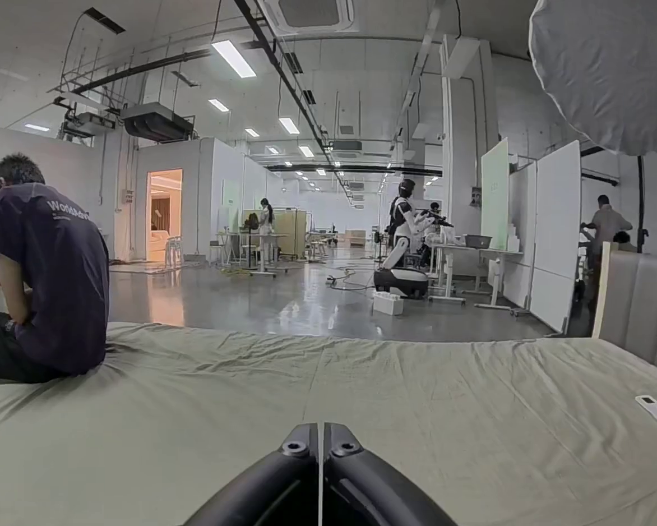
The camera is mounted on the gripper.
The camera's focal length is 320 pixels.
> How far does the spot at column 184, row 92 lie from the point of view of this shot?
636.3 centimeters
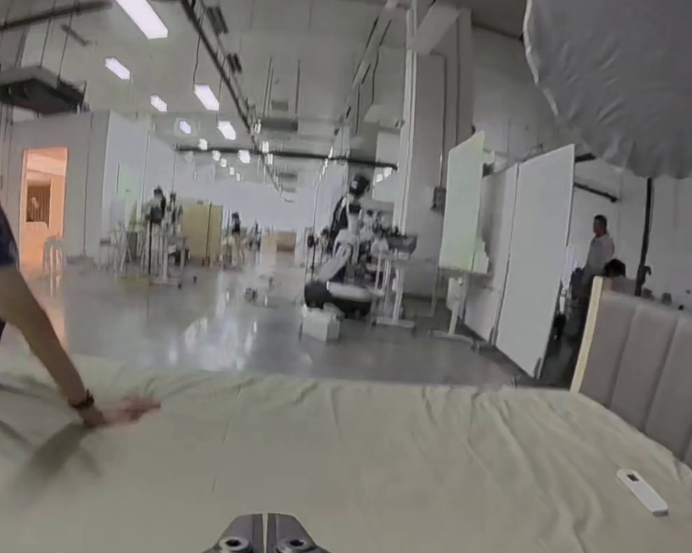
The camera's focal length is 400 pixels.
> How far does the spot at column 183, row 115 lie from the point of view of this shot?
681.9 centimeters
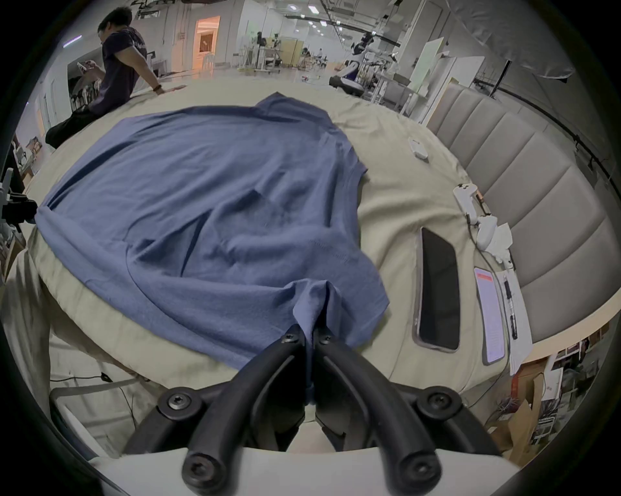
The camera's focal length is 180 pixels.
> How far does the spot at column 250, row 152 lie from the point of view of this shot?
24.3 centimeters
